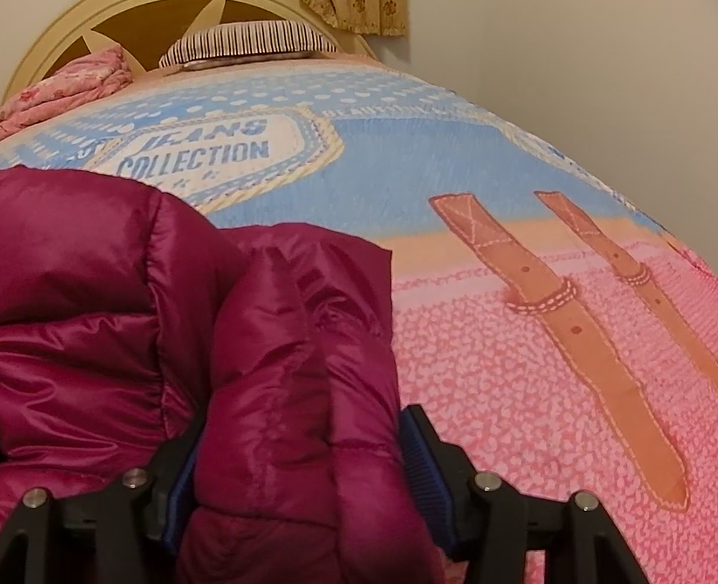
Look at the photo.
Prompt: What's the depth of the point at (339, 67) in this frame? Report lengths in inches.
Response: 34.4in.

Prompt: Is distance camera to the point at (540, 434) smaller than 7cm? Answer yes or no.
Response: No.

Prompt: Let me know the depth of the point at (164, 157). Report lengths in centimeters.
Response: 32.8cm.

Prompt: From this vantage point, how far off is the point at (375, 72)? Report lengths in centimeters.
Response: 82.5cm.

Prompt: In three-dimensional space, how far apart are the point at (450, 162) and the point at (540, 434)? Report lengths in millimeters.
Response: 281mm.

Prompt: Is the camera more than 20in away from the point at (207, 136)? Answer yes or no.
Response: No.

